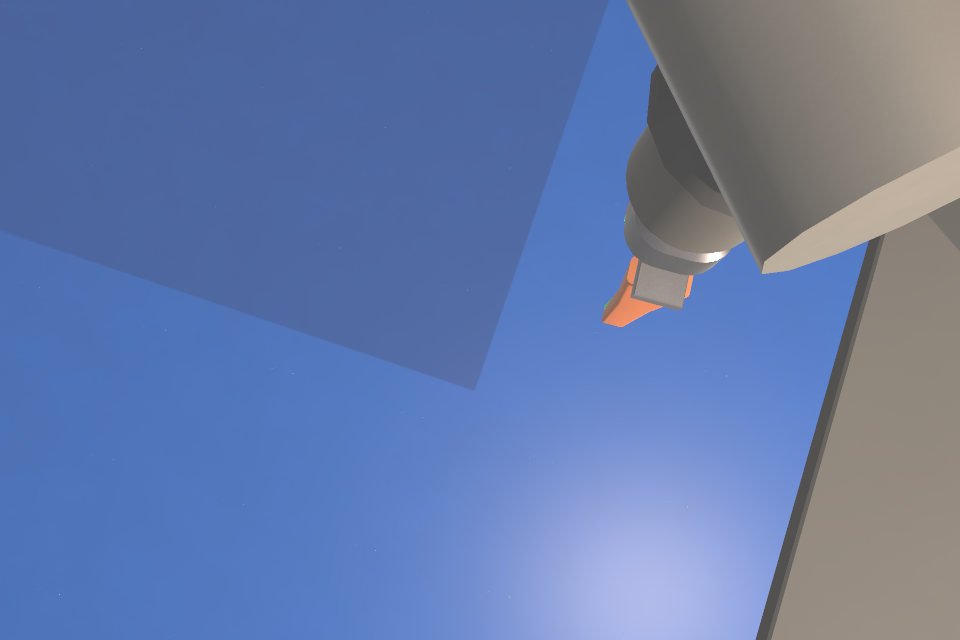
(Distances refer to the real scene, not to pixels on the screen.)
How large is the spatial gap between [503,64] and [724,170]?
1.107 meters

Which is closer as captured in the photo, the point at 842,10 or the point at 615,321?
the point at 842,10

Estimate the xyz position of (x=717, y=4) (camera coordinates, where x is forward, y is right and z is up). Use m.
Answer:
(0.323, 0.064, 0.085)

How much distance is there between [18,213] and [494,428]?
0.599 metres

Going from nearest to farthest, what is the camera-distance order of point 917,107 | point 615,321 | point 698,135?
point 917,107, point 698,135, point 615,321

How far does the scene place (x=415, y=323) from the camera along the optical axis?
1.353 metres

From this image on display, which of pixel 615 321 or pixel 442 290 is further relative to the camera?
pixel 442 290

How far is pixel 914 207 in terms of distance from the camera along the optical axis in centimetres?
36.3

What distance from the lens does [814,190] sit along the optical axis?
1.023ft

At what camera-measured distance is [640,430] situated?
1329 millimetres

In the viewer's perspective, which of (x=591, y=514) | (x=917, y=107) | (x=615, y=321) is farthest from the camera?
(x=591, y=514)

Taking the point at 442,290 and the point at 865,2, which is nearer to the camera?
the point at 865,2

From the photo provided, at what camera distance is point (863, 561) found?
2.259 feet

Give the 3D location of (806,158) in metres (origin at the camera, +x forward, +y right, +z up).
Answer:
(0.312, 0.085, 0.042)

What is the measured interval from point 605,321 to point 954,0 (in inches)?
12.46

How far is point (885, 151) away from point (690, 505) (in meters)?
1.050

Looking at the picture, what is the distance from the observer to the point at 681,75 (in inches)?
13.56

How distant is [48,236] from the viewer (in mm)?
1373

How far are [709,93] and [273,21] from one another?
1172 millimetres

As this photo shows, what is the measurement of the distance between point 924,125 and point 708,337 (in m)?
1.067

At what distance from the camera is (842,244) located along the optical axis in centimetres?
37.4

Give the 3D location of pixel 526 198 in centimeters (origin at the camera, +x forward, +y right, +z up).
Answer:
(138.3, 5.3, 14.0)

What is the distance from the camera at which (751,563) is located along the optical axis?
130.0 cm
